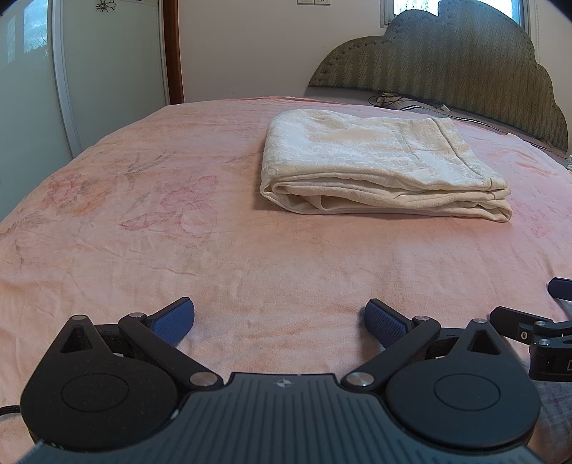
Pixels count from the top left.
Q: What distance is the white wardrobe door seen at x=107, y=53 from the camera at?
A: about 72.3 cm
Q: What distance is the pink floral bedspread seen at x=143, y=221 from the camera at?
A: about 21.9 cm
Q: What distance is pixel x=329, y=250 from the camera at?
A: about 19.8 cm
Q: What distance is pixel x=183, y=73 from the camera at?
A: about 135.8 cm
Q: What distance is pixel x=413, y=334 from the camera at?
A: about 8.3 cm
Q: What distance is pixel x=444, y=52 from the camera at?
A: about 105.4 cm
